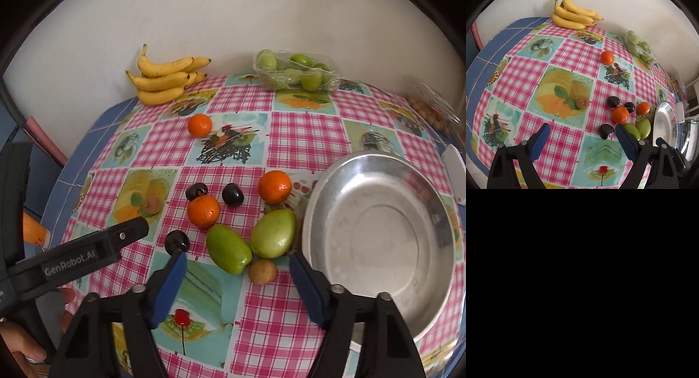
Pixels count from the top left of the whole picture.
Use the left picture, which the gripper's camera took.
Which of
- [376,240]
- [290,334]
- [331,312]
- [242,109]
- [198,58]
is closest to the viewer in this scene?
[331,312]

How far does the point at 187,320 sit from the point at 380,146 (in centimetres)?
36.1

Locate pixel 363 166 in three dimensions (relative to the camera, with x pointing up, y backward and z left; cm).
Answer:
(4.8, -17.6, -15.8)

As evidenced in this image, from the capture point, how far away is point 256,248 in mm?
156

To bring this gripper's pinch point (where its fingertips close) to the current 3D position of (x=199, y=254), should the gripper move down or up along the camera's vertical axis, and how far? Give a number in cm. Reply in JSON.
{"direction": "down", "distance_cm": 2.0}

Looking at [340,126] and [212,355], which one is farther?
[340,126]

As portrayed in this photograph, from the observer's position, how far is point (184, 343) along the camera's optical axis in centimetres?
14.5

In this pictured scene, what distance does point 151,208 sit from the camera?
0.22 metres

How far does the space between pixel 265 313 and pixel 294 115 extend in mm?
289

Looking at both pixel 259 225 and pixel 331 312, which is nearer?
pixel 331 312

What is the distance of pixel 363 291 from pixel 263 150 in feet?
0.71

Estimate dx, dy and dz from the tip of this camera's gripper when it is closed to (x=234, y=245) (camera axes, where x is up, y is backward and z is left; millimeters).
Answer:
(0, -30, 2)

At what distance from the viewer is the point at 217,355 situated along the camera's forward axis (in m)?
0.14

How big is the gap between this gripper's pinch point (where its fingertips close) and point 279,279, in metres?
0.07

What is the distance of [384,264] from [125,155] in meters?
0.47

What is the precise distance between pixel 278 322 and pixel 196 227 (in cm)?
14.0

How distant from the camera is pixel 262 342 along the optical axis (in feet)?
0.44

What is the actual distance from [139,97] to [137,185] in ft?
1.03

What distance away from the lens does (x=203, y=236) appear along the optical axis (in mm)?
202

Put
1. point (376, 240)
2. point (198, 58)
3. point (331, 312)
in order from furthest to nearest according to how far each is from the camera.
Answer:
point (198, 58) > point (376, 240) > point (331, 312)

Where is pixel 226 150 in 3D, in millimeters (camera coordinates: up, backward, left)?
(80, -255, 14)

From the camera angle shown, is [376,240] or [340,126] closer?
[376,240]

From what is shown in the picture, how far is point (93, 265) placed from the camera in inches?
3.08

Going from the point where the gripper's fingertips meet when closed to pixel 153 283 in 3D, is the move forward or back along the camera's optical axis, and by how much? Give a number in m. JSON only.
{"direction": "back", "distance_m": 0.052}

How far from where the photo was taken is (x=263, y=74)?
0.27m

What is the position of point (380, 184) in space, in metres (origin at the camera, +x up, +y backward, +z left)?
(0.028, -0.178, -0.191)

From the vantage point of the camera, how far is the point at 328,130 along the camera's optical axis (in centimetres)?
23.6
